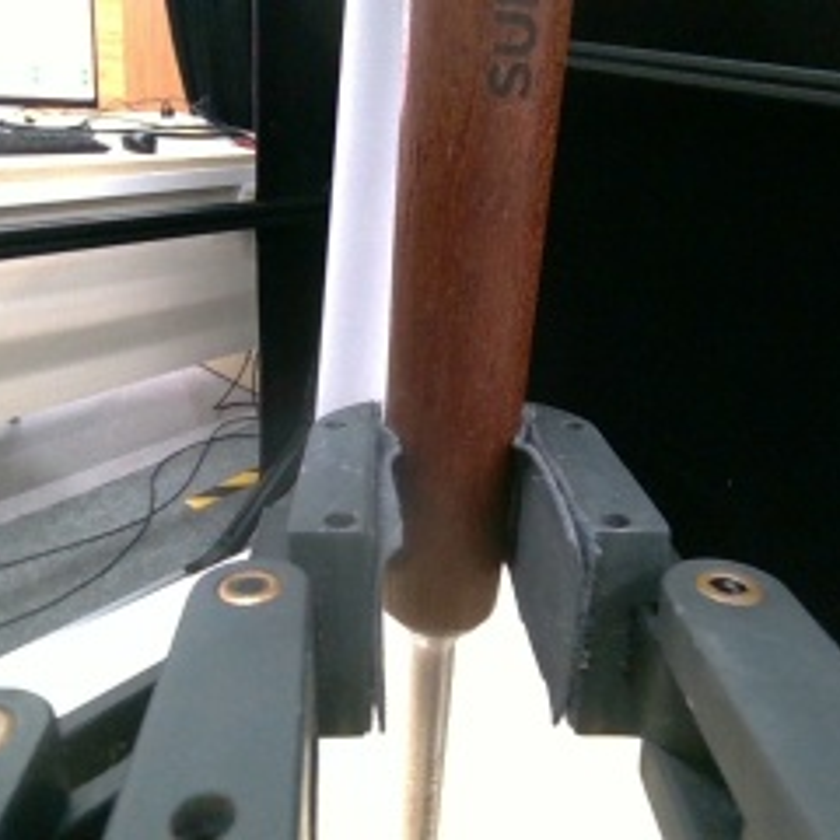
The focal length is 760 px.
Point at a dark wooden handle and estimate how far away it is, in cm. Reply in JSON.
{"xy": [491, 43], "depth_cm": 8.0}
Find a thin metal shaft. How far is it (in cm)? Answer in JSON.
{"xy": [432, 649], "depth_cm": 11.0}
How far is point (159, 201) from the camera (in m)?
1.584
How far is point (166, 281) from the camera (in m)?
1.735
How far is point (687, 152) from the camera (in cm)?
110.5
